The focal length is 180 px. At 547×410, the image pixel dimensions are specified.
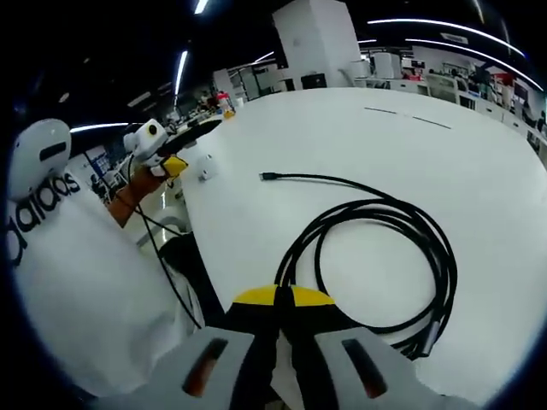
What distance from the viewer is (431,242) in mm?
121

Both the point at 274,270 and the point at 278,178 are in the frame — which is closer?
the point at 274,270

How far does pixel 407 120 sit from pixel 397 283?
446mm

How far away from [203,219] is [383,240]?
0.719 feet

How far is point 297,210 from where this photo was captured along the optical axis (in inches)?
7.90

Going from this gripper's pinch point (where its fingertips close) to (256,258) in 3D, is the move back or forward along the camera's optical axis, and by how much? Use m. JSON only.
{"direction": "forward", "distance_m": 0.037}

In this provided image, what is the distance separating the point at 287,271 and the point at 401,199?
0.14 metres

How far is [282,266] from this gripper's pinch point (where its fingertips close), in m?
0.02

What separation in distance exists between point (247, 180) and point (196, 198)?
9.8 cm

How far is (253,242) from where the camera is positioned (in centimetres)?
18.2

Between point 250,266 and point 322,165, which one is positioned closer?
point 250,266

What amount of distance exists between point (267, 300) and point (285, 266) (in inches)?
2.27

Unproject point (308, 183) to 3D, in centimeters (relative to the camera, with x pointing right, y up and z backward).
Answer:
(3.2, 3.4, -23.4)

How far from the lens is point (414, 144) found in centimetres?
24.9

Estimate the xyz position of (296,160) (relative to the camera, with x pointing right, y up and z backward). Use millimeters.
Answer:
(21, 82, -294)

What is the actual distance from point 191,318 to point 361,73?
3013mm

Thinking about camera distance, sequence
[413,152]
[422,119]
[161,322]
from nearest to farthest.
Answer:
1. [161,322]
2. [413,152]
3. [422,119]

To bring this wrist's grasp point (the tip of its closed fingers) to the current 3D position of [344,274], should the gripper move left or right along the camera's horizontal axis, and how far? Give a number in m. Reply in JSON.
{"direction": "right", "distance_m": 0.037}

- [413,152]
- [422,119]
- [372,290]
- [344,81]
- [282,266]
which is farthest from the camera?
[344,81]

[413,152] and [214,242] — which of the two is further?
[413,152]

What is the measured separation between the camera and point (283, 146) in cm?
35.5

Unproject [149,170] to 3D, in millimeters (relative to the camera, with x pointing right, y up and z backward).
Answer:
(-280, 80, -293)

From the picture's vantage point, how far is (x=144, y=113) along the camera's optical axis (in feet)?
13.64

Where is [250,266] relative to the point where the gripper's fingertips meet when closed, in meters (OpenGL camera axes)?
(-0.042, 0.002, -0.031)

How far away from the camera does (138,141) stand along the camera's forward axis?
0.834 ft

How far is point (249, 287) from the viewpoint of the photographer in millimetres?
142

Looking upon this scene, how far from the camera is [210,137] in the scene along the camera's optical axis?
662mm
